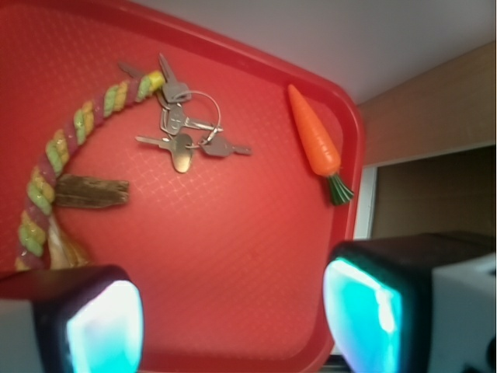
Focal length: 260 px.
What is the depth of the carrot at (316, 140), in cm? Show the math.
Physical size: about 12.8 cm
Edge pixels: (292, 84), (343, 203)
Size in pixels = sqrt((343 - 292)^2 + (203 - 84)^2) = 129 px
Depth = focal length * physical size / size in pixels = 260 * 12.8 / 129 = 25.8 cm
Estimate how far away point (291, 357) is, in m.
0.242
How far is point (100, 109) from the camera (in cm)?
19.2
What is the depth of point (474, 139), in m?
0.172
